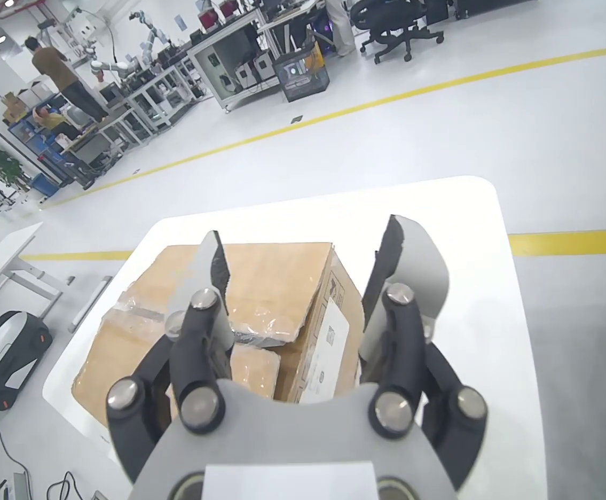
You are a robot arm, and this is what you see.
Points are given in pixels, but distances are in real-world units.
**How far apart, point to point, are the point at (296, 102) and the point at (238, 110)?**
Just about 1.06m.

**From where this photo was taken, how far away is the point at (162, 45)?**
Maybe 4.55m.

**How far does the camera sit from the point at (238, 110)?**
The camera is 3.32m from the point at (238, 110).

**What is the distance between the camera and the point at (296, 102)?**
Its depth is about 2.68m.

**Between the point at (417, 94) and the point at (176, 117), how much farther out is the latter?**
The point at (176, 117) sits 2.63m further back.

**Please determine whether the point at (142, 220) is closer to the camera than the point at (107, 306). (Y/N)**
N

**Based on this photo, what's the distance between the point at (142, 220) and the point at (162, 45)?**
About 4.47m apart.

